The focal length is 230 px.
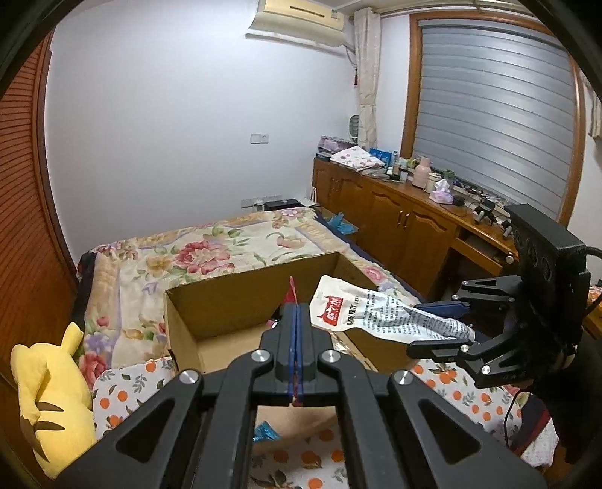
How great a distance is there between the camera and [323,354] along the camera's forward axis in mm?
79

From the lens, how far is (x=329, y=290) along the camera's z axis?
0.212m

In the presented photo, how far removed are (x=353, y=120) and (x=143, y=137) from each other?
1.972m

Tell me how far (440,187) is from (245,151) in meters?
1.573

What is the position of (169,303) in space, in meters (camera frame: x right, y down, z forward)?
(-0.182, 0.075, 0.282)

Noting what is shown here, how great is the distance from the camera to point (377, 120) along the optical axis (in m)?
1.845

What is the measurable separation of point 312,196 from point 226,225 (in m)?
1.290

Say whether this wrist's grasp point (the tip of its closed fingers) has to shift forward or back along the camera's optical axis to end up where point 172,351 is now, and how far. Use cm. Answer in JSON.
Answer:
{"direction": "forward", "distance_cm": 8.4}

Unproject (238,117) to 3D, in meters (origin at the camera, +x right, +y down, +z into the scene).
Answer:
(-0.509, -1.102, 1.652)

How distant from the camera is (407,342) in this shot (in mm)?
159

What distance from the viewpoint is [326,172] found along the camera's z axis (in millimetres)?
2098

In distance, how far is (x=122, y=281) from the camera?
2.547ft

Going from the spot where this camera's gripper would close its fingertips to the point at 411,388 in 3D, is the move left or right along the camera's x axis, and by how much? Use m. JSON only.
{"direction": "right", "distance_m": 0.036}

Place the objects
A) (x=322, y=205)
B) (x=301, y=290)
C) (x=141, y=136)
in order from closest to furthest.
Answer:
(x=301, y=290), (x=141, y=136), (x=322, y=205)

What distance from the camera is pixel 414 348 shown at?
0.154 meters

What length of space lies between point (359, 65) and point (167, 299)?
229.4 centimetres

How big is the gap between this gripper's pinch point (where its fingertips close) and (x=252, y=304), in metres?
0.264

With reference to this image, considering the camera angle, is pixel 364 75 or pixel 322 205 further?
pixel 322 205

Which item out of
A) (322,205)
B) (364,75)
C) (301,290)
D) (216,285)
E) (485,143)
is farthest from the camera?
(322,205)

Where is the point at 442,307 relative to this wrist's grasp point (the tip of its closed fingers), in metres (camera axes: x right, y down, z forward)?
(0.135, 0.019, 0.053)

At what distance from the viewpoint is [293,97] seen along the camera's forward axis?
1.768 m

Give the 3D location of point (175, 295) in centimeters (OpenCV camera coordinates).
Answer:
(-18.1, 6.6, 30.0)

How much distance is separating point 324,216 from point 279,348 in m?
2.091

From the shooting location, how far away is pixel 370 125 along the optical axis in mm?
1816

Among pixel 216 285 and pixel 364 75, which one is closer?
pixel 216 285

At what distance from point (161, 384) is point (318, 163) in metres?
2.205
